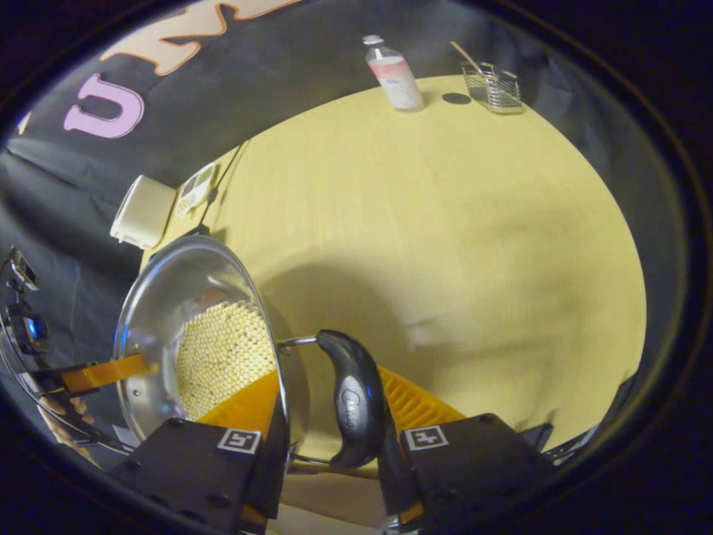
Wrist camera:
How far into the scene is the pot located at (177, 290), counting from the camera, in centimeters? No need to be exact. The photo places the pot located at (177, 290) at a depth of 21 cm.
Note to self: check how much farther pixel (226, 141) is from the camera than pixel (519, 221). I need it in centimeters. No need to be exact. The camera's distance to pixel (226, 141) is greater than its distance to pixel (519, 221) by 25 cm.
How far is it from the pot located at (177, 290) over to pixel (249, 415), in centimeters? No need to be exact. As the crow flies, the pot located at (177, 290) to pixel (249, 415) is 21 cm.
